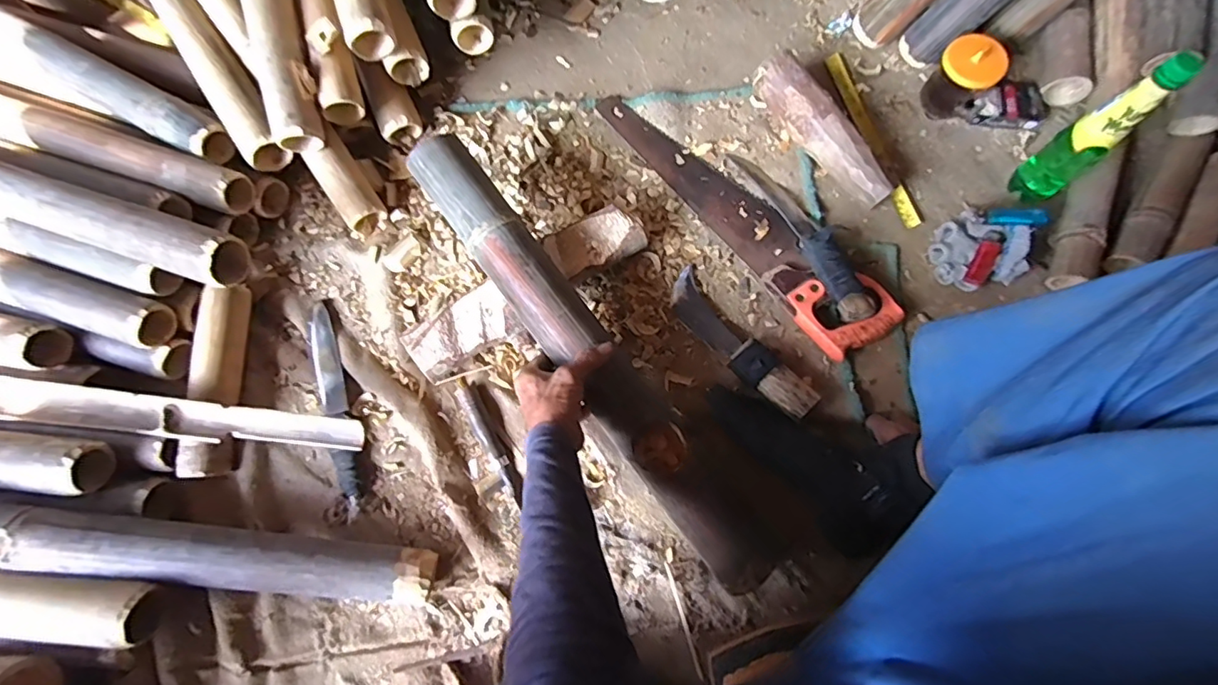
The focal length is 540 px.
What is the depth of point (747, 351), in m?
0.669
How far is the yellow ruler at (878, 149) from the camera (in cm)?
77.6
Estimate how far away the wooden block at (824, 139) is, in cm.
74.4
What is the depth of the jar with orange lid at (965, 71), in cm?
74.4
